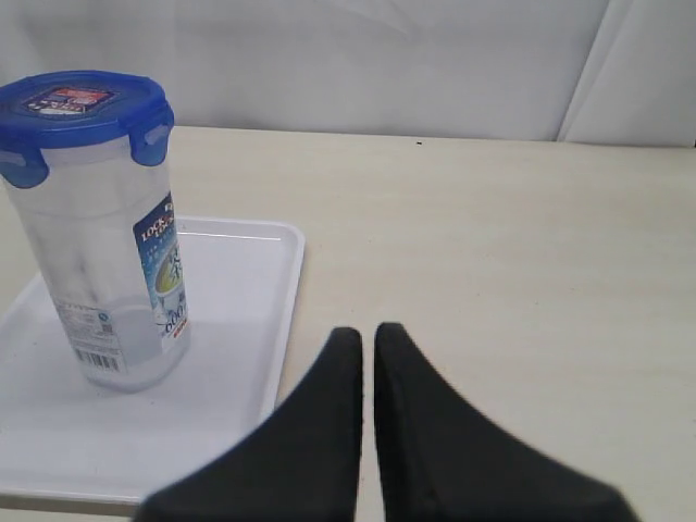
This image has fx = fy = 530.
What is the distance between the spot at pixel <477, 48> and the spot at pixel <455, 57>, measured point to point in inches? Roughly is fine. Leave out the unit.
1
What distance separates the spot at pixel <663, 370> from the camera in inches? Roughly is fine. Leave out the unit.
15
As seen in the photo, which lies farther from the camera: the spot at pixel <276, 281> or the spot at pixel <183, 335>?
spot at pixel <276, 281>
